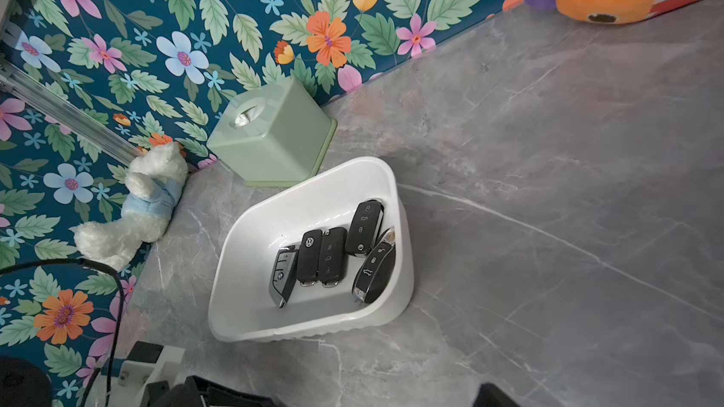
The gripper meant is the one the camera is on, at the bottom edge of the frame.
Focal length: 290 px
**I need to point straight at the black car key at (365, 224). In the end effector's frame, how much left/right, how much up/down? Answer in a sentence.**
It's 4.3 cm right and 4.4 cm down in the gripper's frame.

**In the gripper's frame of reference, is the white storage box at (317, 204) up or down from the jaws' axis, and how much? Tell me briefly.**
Go 4.0 cm down.

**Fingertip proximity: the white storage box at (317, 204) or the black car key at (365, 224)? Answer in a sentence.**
If you compare the white storage box at (317, 204) and the black car key at (365, 224), the one nearest the gripper jaws is the black car key.

